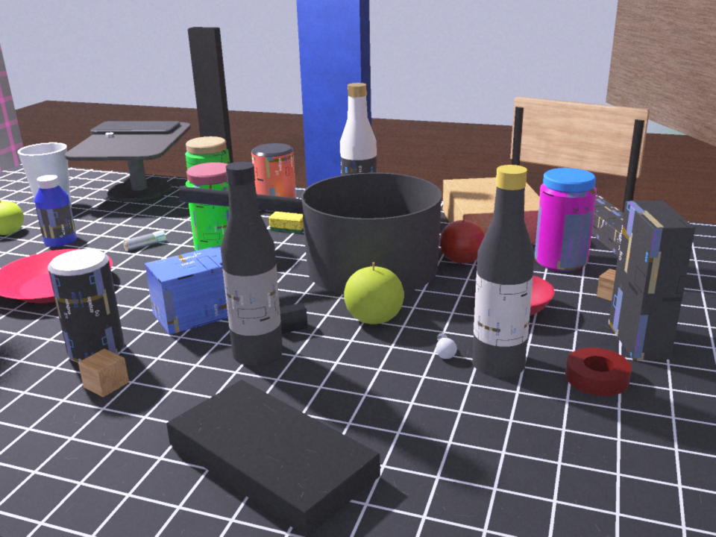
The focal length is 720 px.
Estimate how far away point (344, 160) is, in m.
1.193
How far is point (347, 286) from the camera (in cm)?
90.3
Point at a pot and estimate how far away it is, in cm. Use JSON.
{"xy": [359, 237], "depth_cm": 94.9}
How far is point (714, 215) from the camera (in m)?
3.677
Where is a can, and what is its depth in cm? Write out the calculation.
Pixel: (86, 303)
Edge pixels: (57, 310), (115, 298)
Size in the image = sqrt((115 - 57)^2 + (310 - 298)^2) = 59 px
Physical size ≈ 6.4 cm
Depth = focal length * physical size / size in the image = 720 * 6.4 / 59 = 78.1 cm
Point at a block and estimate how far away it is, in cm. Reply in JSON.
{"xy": [293, 318], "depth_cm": 89.9}
